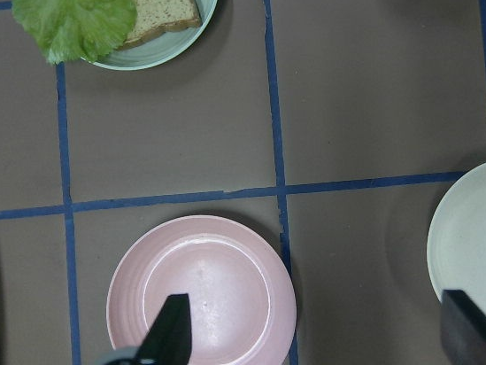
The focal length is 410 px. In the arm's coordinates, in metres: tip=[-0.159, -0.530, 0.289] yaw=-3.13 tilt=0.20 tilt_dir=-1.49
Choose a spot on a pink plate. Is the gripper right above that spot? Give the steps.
Pink plate: pixel (202, 290)
Going straight down, the gripper lands at: (299, 229)
Error right in the picture ≈ -0.111 m
Error up in the picture ≈ -0.065 m
Picture right, in the arm's axes = (cos(yaw), sin(yaw)) = (cos(-3.13), sin(-3.13)) = (-1.000, -0.012)
Picture up, in the arm's axes = (-sin(yaw), cos(yaw)) = (0.012, -1.000)
Move = error right · picture right + error up · picture up = -0.111 · (-1.000, -0.012) + (-0.065) · (0.012, -1.000) = (0.110, 0.066) m
Goal = tip + move = (-0.159, -0.530) + (0.110, 0.066) = (-0.049, -0.464) m
Length of the move = √(0.110² + 0.066²) = 0.128 m
Lined up (within 0.02 m)? 0.128 ≥ 0.02, so no
